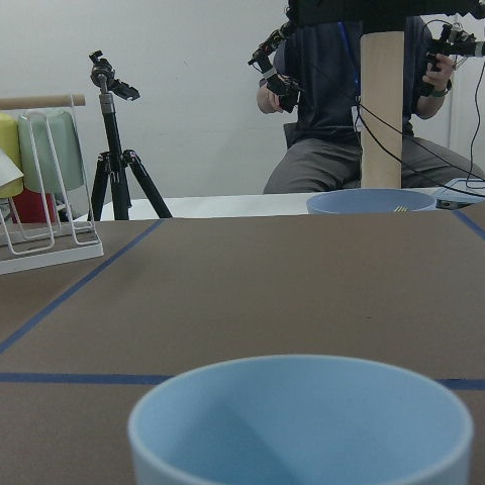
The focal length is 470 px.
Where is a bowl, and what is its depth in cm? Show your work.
Location: (352, 201)
Opposite edges: (306, 203), (432, 197)
Span in the image = √((432 − 306)² + (203 − 197)²) = 126 px
Actual span ≈ 19.7 cm
Depth = focal length × actual span ÷ span in the image = 470 × 19.7 ÷ 126 = 73.5 cm
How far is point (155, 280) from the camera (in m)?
0.443
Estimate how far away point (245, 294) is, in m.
0.398
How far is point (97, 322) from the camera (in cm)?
36.2
